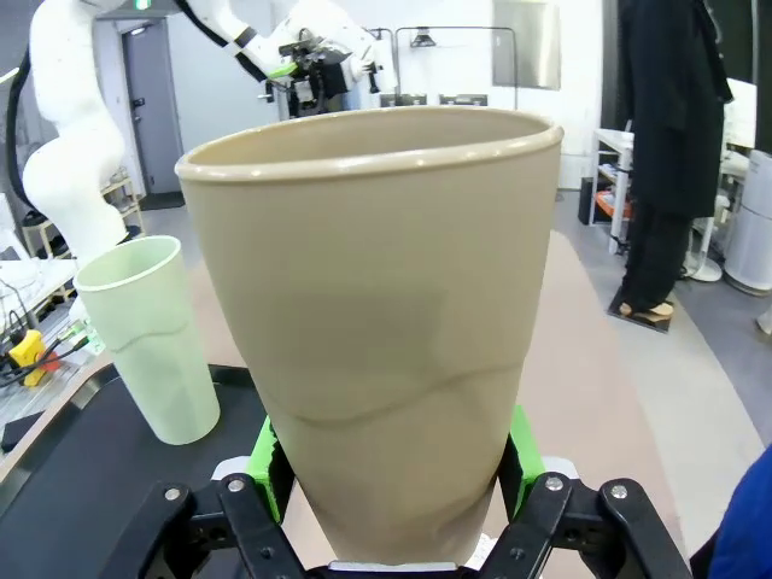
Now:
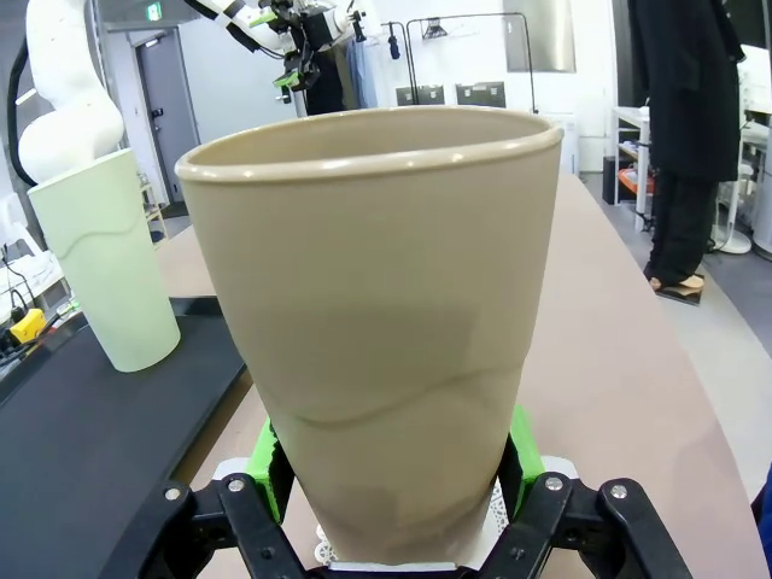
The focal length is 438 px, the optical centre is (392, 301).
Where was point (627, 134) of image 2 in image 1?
[607, 157]
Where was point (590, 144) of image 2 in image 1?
[569, 162]
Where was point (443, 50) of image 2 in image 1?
[430, 59]
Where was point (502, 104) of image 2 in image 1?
hidden
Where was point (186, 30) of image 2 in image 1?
[173, 22]
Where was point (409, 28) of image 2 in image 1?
[398, 35]
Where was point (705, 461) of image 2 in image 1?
hidden
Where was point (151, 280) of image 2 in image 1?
[201, 367]
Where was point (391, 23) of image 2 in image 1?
[380, 29]
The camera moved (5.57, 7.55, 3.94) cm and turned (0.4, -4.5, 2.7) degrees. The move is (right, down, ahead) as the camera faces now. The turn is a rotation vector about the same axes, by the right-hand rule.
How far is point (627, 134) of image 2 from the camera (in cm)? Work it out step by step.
In image 1: (607, 157)
Lens distortion: too large to triangulate
Estimated depth ~ 269.3 cm
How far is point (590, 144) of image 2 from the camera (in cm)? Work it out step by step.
In image 1: (569, 162)
Lens distortion: too large to triangulate
Estimated depth ~ 346.3 cm
